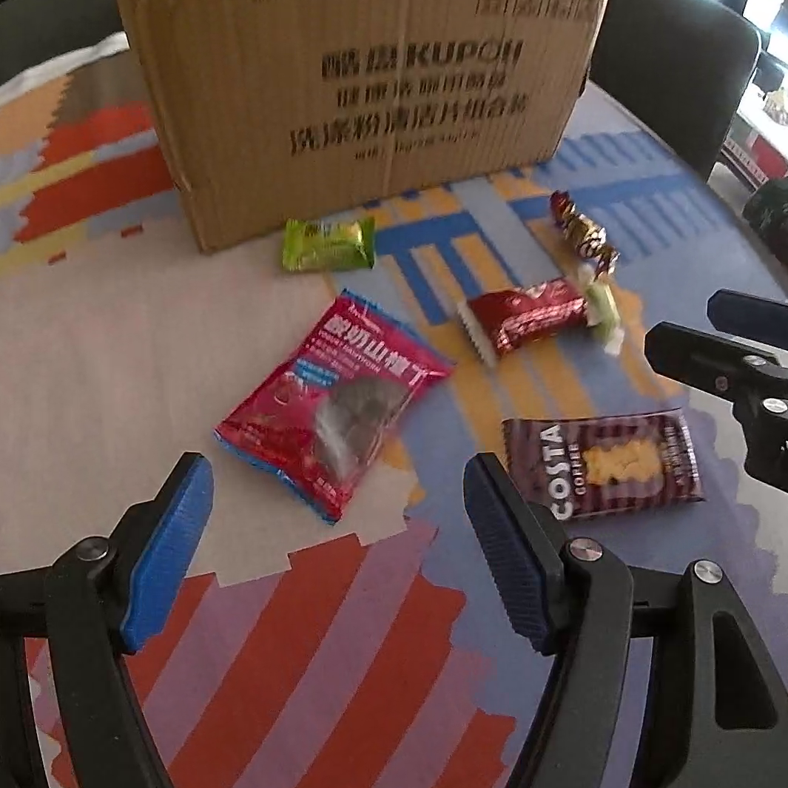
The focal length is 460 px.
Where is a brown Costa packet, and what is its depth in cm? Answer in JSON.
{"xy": [624, 462], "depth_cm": 15.0}
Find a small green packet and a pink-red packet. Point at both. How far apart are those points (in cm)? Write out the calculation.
Small green packet: pixel (316, 246), depth: about 20.7 cm
Pink-red packet: pixel (316, 422), depth: about 15.9 cm
Offset in the image plane: about 7.3 cm
Depth offset = 20.7 - 15.9 = 4.8 cm
Straight-line distance = sqrt(offset in the image plane^2 + depth offset^2) = sqrt(7.3^2 + 4.8^2) = 8.7 cm
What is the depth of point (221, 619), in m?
0.135
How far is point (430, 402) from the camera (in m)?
0.178
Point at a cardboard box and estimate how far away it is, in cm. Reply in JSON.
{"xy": [328, 58], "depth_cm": 15.2}
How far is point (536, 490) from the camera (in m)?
0.151
